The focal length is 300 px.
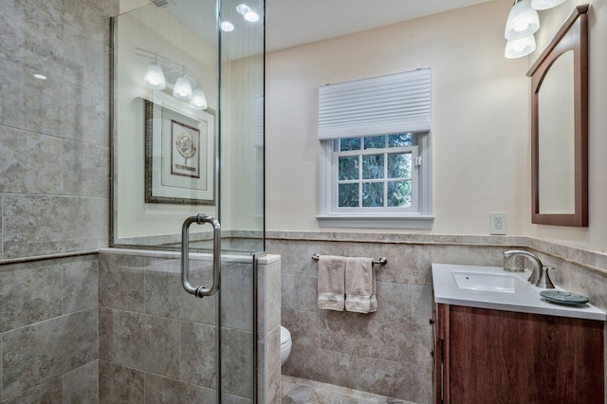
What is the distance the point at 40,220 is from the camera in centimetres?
135

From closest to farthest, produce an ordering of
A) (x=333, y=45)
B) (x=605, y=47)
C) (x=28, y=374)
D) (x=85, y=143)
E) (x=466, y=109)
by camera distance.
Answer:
(x=605, y=47) < (x=28, y=374) < (x=85, y=143) < (x=466, y=109) < (x=333, y=45)

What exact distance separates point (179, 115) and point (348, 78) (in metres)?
1.30

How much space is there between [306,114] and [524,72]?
1439 millimetres

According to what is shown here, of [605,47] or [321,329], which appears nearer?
[605,47]

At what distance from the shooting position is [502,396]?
3.49ft

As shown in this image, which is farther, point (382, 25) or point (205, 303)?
point (382, 25)

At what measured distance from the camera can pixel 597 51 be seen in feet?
3.76

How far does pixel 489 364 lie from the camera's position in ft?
3.55

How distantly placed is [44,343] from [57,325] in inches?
3.2

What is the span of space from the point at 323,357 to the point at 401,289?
0.77 m

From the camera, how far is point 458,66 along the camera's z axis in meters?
1.96

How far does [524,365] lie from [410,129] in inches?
57.1

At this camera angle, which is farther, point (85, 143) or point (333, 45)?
point (333, 45)

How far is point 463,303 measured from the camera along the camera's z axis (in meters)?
1.13

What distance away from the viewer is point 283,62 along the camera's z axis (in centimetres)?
247

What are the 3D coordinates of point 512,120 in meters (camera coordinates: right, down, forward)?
(1.29, -0.50, 1.84)

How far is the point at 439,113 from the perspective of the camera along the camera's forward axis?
199 cm

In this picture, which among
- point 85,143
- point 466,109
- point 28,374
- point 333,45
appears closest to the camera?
point 28,374

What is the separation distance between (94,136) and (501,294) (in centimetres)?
207

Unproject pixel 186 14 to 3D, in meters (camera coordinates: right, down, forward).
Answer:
(-0.62, -0.98, 1.56)

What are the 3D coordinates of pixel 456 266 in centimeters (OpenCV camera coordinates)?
(95, 40, 185)

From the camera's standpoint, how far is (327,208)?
2.30m
